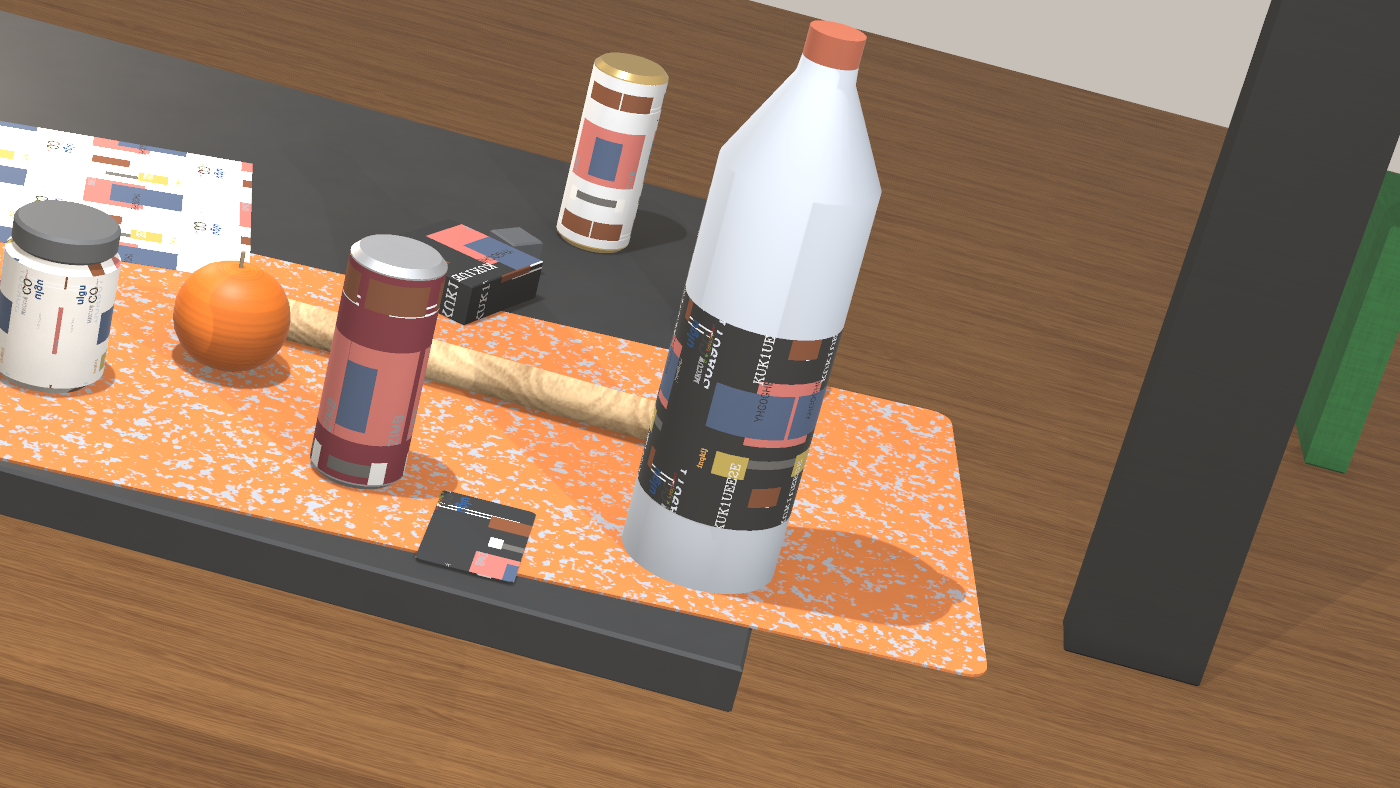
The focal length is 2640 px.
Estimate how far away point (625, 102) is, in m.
1.815
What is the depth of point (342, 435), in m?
1.436
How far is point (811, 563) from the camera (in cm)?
150.0
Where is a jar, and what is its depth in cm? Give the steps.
Pixel: (58, 295)
Edges: (43, 391), (70, 202)
Apparent span = sqrt((70 - 43)**2 + (391 - 202)**2) = 191 px
Actual span ~ 10.5 cm
Distance = focal length * actual span / apparent span = 2640 * 10.5 / 191 = 145.1 cm
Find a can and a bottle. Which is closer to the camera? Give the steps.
Can: pixel (612, 152), depth ~ 183.0 cm
Bottle: pixel (758, 328), depth ~ 137.6 cm
Depths: 137.6 < 183.0
Closer to the camera: bottle
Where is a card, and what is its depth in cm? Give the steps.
Pixel: (476, 536)
Edges: (429, 524), (524, 548)
Apparent span = sqrt((524 - 429)**2 + (548 - 524)**2) = 98 px
Actual span ~ 5.3 cm
Distance = focal length * actual span / apparent span = 2640 * 5.3 / 98 = 142.8 cm
